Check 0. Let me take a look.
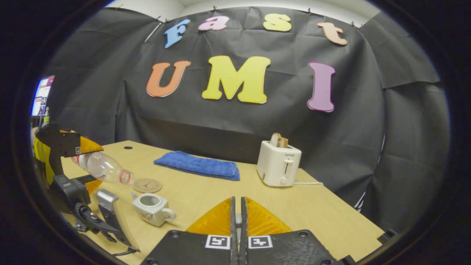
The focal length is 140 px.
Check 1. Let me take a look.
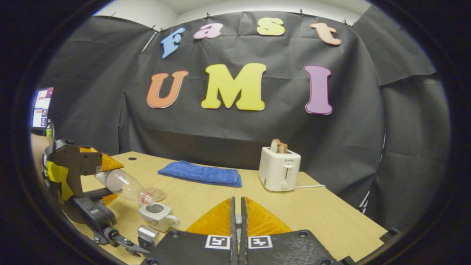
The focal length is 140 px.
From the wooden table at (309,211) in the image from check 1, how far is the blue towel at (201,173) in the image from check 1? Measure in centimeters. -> 47.6
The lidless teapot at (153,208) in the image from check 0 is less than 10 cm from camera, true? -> No.
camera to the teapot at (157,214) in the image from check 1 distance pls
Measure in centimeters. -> 19.8
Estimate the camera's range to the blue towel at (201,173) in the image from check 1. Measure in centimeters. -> 60.9
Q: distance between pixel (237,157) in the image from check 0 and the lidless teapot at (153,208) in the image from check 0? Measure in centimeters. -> 59.2
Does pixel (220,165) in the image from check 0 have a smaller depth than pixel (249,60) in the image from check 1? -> Yes.
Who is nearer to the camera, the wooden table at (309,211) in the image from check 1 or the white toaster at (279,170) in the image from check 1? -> wooden table
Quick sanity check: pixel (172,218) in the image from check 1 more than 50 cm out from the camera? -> No.
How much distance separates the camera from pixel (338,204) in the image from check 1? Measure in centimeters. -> 33.5
